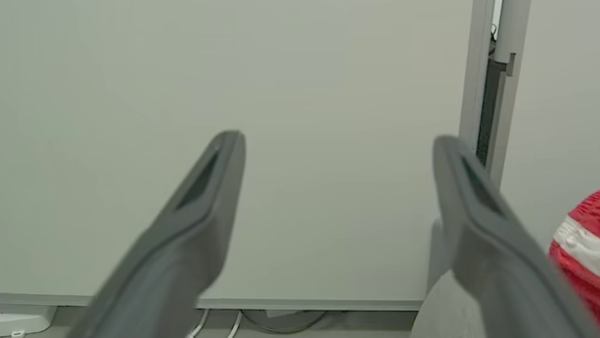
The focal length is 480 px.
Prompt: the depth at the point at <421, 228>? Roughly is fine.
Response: It's about 76 centimeters away.

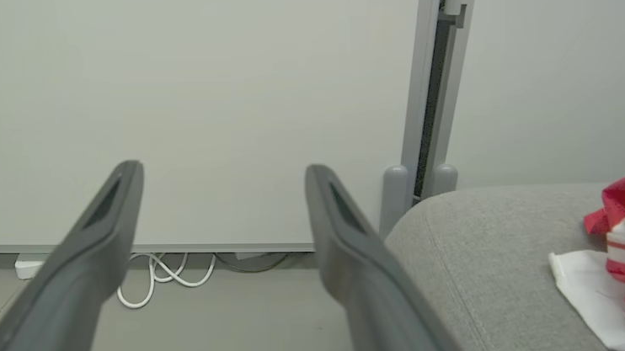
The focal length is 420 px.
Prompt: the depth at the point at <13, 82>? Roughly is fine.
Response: It's about 59 centimeters away.

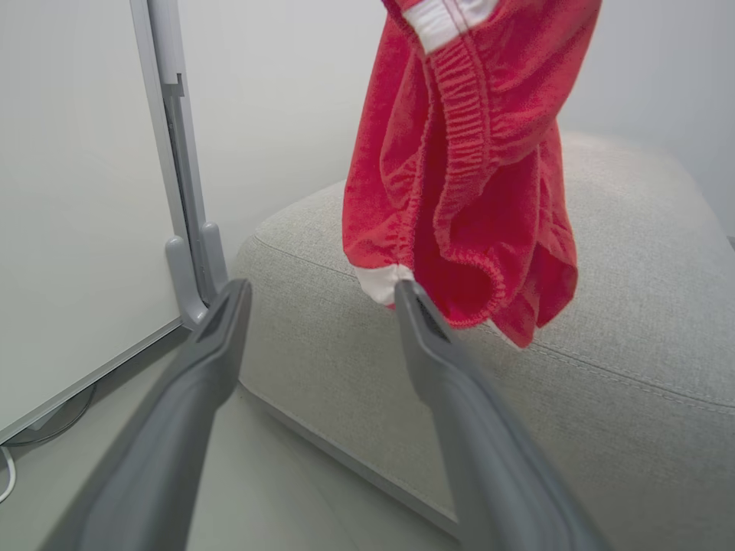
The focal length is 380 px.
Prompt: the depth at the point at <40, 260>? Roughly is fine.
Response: It's about 45 centimeters away.

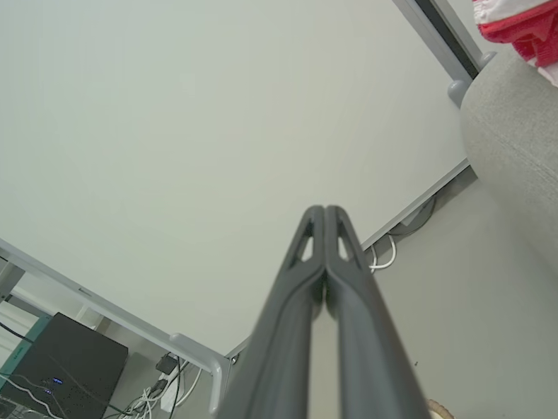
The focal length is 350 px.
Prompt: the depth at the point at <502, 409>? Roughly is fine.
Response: It's about 46 centimeters away.

